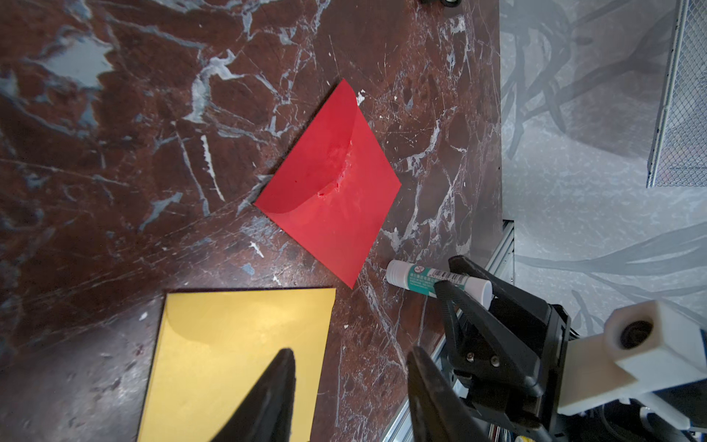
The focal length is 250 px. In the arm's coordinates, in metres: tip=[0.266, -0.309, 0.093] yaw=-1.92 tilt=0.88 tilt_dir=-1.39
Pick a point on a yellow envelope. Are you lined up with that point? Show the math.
Yellow envelope: pixel (237, 344)
Going straight down, the gripper lands at: (256, 302)
Offset right in the image ≈ -0.012 m
Offset up in the image ≈ -0.019 m
Image right, in the arm's axes = (cos(yaw), sin(yaw)) = (cos(-1.92), sin(-1.92)) = (-0.342, -0.940)
Image up, in the arm's axes = (-sin(yaw), cos(yaw)) = (0.940, -0.342)
Move = offset right · image right + offset up · image up = -0.012 · (-0.342, -0.940) + (-0.019) · (0.940, -0.342) = (-0.014, 0.018) m
Goal = tip + move = (0.266, -0.309) + (-0.014, 0.018) = (0.252, -0.291) m
Distance to move = √((-0.014)² + 0.018²) = 0.023 m
Lined up (within 0.02 m)? 0.023 ≥ 0.02, so no
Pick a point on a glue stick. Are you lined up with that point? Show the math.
Glue stick: pixel (415, 275)
Going straight down, the gripper lands at: (256, 302)
Offset right in the image ≈ 0.134 m
Offset up in the image ≈ -0.006 m (measured parallel to the ground, though from here the point appears above the landing spot)
Image right, in the arm's axes = (cos(yaw), sin(yaw)) = (cos(-1.92), sin(-1.92)) = (-0.342, -0.940)
Image up, in the arm's axes = (-sin(yaw), cos(yaw)) = (0.940, -0.342)
Move = offset right · image right + offset up · image up = 0.134 · (-0.342, -0.940) + (-0.006) · (0.940, -0.342) = (-0.051, -0.124) m
Goal = tip + move = (0.266, -0.309) + (-0.051, -0.124) = (0.215, -0.433) m
Distance to move = √((-0.051)² + (-0.124)²) = 0.134 m
Lined up (within 0.02 m)? 0.134 ≥ 0.02, so no
